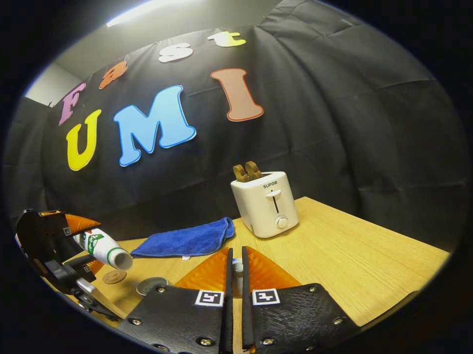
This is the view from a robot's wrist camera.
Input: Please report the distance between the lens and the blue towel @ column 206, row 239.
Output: Around 0.399 m.
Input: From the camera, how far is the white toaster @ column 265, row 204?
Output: Around 0.352 m.
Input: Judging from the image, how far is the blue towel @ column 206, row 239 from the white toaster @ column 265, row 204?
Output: Around 0.194 m.
